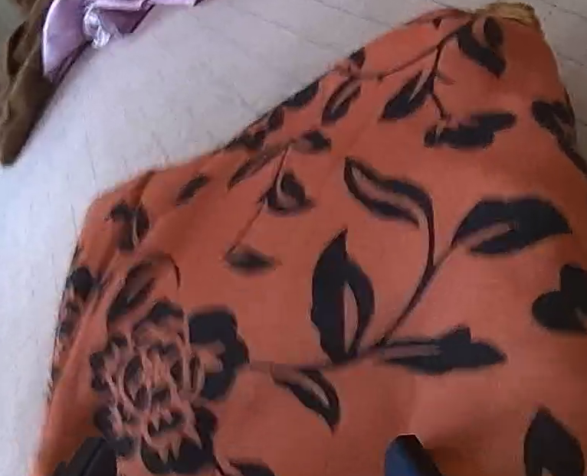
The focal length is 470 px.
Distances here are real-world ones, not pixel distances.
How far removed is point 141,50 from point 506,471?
0.532 m

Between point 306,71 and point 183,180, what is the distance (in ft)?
0.476

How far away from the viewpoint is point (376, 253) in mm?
140

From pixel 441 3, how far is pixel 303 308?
0.236m

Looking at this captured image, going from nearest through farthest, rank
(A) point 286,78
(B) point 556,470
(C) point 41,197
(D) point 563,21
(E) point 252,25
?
(B) point 556,470 < (D) point 563,21 < (A) point 286,78 < (E) point 252,25 < (C) point 41,197

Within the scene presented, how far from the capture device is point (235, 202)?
0.183 metres

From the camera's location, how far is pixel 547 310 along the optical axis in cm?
10.7

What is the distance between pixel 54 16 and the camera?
1.633ft

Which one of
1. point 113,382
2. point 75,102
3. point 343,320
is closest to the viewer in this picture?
point 343,320

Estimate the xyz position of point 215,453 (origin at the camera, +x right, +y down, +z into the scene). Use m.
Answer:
(-0.025, 0.071, 0.143)

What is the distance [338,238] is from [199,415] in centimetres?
7.6

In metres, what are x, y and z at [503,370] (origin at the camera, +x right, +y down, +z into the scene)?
(0.053, 0.031, 0.107)

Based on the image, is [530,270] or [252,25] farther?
[252,25]

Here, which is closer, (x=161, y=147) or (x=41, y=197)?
(x=161, y=147)

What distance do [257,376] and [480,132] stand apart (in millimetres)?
105

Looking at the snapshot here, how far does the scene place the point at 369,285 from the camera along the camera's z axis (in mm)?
138

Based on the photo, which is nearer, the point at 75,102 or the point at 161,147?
the point at 161,147

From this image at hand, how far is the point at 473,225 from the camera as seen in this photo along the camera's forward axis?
0.411 feet

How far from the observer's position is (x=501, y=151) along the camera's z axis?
0.130 metres

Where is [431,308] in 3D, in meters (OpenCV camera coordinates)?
(0.038, 0.018, 0.125)

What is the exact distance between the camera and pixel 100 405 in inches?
6.92

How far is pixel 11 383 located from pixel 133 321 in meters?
0.237

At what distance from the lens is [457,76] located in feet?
0.489
